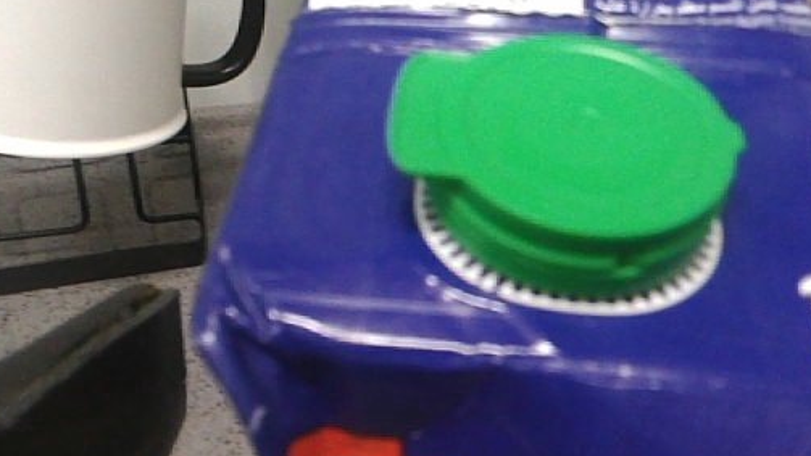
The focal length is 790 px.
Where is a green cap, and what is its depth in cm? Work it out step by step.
Location: (573, 155)
Edge pixels: (392, 100), (716, 213)
Size in pixels = sqrt((716 - 392)**2 + (213 - 100)**2) = 343 px
Physical size ~ 3.3 cm
Depth = focal length * physical size / size in pixels = 790 * 3.3 / 343 = 7.6 cm
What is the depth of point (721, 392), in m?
0.064
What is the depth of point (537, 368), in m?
0.066
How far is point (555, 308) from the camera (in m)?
0.069
